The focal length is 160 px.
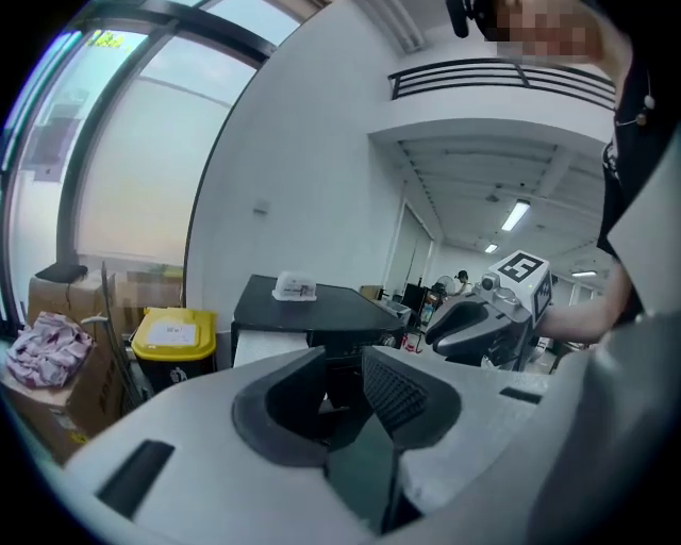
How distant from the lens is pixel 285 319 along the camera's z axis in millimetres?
412

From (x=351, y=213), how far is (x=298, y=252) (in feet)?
2.310

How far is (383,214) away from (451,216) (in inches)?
104.48

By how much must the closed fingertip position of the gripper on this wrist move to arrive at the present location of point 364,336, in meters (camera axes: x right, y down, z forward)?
(0.061, 0.151, 0.353)

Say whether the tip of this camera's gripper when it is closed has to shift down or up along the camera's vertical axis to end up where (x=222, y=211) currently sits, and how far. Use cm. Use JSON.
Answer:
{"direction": "up", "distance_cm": 37.7}

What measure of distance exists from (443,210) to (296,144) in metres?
3.630

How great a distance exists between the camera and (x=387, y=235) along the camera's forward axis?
2.254 metres

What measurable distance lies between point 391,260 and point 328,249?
133.7cm

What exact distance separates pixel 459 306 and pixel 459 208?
149.26 inches

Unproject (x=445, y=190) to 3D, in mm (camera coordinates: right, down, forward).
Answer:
(1870, -1441, 2432)

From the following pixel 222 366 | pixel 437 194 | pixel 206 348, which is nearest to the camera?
pixel 206 348

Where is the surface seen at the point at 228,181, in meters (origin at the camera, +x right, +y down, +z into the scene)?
(-0.625, -0.487, 0.712)

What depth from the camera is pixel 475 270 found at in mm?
4206

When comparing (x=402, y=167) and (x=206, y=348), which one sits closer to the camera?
(x=206, y=348)

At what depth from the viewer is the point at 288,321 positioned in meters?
0.403

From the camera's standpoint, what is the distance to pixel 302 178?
1.052 metres

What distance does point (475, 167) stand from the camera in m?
1.534

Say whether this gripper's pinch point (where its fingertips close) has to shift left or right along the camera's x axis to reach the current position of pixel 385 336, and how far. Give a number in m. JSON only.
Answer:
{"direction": "right", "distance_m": 0.138}

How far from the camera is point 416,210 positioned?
2.929m

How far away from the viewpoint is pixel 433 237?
14.324 ft

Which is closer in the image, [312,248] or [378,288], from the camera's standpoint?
[312,248]

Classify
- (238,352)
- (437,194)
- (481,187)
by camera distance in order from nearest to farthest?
1. (238,352)
2. (481,187)
3. (437,194)

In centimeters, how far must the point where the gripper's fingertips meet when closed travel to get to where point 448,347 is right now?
12.4

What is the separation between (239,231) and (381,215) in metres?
1.669

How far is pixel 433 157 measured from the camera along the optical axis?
5.690ft

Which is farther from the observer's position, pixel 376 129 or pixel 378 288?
pixel 378 288

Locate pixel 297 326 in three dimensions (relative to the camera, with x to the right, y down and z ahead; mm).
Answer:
(-114, 147, 394)
